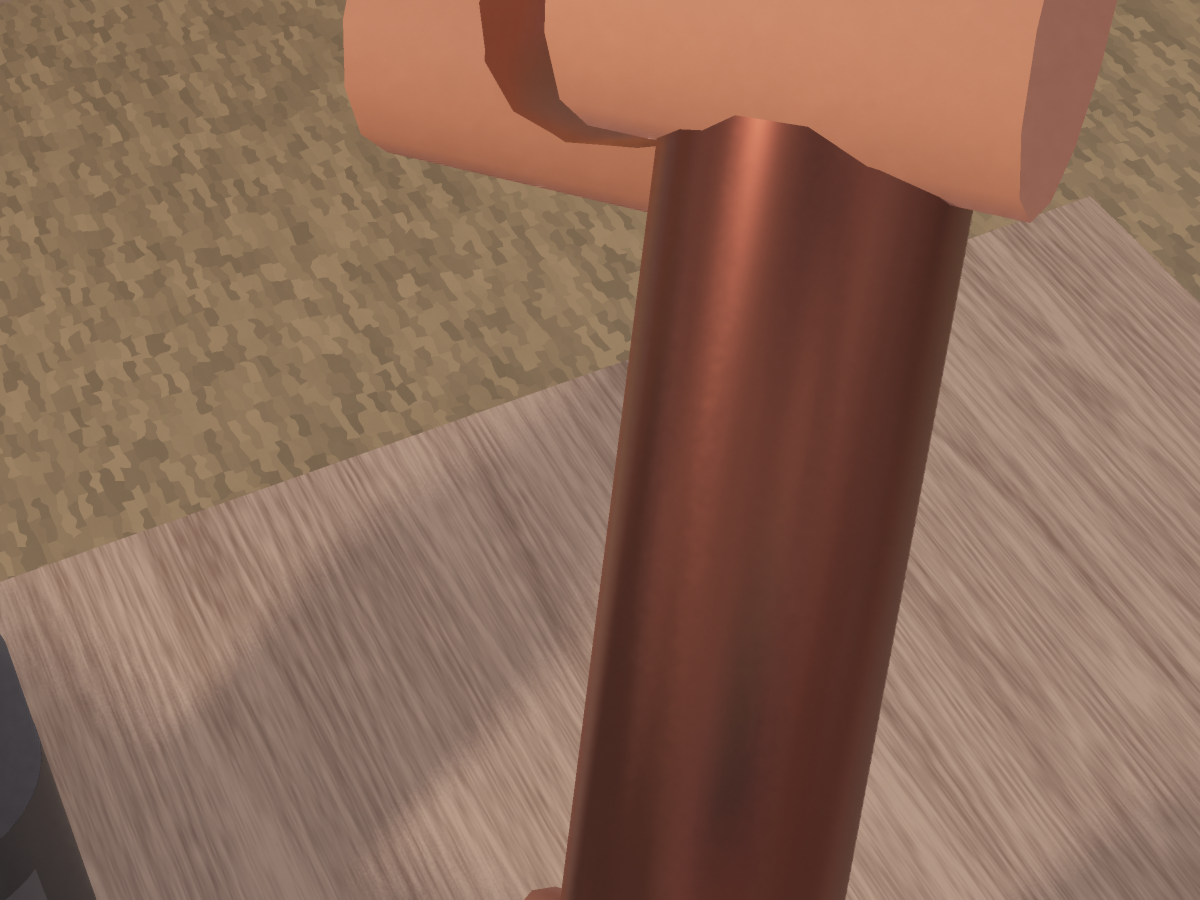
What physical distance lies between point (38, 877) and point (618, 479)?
265mm

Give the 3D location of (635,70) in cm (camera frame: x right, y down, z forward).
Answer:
(0.7, -7.1, 42.5)

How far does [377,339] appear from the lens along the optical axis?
240.8 centimetres

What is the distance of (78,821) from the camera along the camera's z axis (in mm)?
816

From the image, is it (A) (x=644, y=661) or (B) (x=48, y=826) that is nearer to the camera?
(A) (x=644, y=661)

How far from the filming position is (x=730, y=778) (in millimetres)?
474

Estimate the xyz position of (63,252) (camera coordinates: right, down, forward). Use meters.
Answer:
(-0.595, -0.219, 2.535)

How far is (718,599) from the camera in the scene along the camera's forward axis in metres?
0.46

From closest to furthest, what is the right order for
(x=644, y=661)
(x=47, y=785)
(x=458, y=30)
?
(x=644, y=661)
(x=458, y=30)
(x=47, y=785)

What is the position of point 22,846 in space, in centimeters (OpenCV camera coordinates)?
(-16.1, 11.1, 63.8)

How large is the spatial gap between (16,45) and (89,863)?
2.19 m

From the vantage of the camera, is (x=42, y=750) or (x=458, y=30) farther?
(x=42, y=750)

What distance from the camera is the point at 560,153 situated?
58.4cm

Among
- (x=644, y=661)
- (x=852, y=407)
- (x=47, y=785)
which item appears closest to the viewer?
(x=852, y=407)

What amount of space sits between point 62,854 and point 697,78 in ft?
1.16

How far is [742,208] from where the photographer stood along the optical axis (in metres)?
0.43

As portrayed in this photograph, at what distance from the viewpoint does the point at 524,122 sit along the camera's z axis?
0.58m

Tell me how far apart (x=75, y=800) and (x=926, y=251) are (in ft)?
1.61

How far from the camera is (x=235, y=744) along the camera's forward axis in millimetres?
838

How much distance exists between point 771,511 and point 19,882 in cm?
29.7

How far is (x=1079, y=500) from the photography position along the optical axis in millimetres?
905

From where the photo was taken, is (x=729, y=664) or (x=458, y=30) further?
(x=458, y=30)

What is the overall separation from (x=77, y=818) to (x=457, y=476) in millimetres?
210
